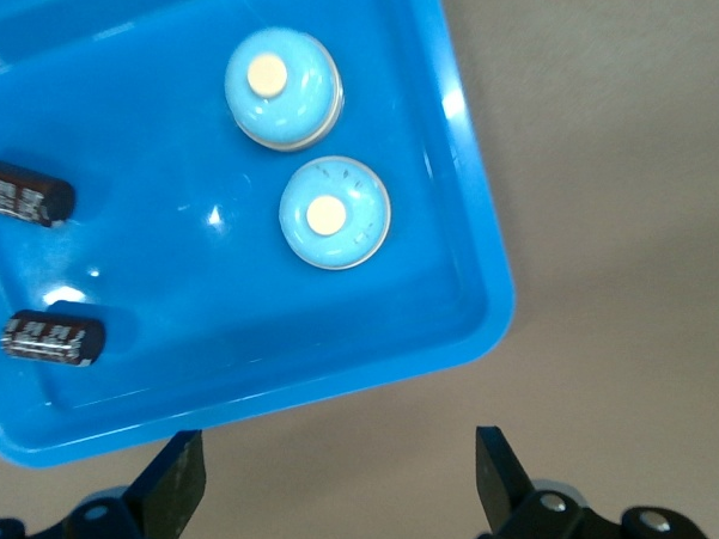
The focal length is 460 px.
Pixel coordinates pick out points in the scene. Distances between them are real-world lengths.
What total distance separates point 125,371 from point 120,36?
0.687ft

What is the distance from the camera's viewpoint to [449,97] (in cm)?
23.6

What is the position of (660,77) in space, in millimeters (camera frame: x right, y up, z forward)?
(170, 109, 254)

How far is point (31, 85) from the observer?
0.28 metres

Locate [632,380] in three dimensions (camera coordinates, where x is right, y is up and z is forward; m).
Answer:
(0.168, -0.069, 0.280)

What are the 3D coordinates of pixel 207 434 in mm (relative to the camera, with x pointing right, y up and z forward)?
(-102, -110, 311)

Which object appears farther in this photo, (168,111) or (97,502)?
(168,111)

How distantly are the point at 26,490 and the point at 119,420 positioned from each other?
11.0cm

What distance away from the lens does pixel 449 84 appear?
0.771 ft

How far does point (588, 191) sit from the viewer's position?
266 millimetres

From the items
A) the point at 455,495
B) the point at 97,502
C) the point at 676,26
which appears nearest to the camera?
the point at 97,502

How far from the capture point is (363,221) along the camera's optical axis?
0.24 m

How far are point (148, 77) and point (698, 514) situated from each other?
437 millimetres

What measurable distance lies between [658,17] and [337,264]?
0.22 m

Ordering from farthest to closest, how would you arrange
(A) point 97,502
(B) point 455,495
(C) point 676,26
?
(B) point 455,495
(C) point 676,26
(A) point 97,502

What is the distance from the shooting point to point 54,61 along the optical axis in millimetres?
282

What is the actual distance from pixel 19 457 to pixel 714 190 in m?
0.45

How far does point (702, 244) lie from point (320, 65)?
0.793 feet

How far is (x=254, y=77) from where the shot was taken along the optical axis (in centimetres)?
22.9

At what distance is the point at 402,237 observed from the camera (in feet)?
0.91

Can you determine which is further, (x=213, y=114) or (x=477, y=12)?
(x=213, y=114)

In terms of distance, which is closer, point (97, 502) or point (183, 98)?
point (97, 502)

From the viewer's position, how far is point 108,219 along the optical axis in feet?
0.96
